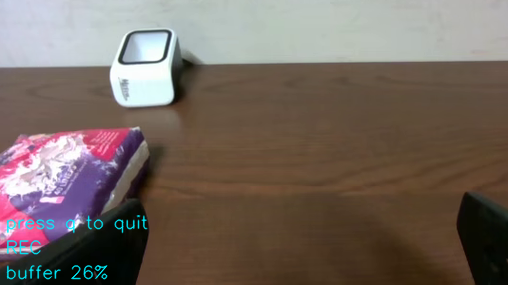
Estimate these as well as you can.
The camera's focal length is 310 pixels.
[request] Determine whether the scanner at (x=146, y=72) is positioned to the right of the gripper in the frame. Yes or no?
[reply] No.
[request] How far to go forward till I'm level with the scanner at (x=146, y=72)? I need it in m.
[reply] 0.357 metres.
